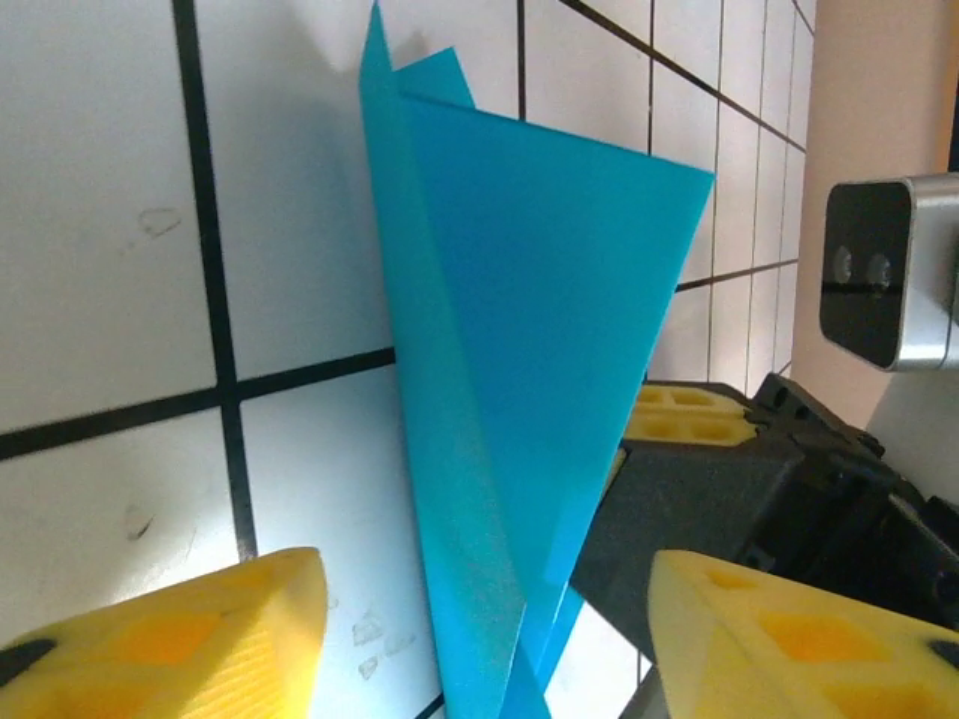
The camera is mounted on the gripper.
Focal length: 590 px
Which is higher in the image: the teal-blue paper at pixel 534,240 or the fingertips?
the teal-blue paper at pixel 534,240
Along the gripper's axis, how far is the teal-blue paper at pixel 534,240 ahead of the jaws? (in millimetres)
36 millimetres
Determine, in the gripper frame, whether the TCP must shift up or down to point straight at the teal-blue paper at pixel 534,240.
up
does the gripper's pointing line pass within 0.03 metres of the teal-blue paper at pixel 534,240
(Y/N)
N
